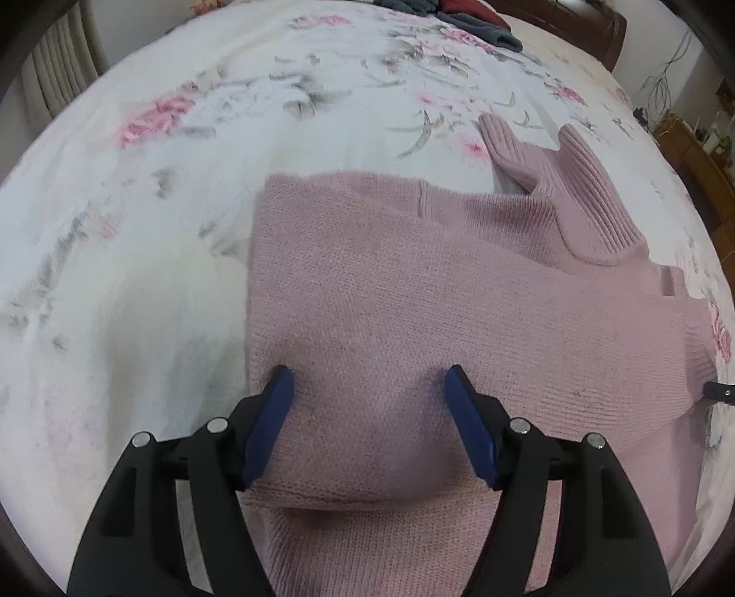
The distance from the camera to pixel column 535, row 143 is 0.235 m.
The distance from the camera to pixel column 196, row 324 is 0.104 m.
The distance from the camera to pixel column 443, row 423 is 0.110 m.
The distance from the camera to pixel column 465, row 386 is 0.098 m.
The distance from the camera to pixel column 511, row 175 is 0.194 m.
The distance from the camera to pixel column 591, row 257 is 0.174 m.
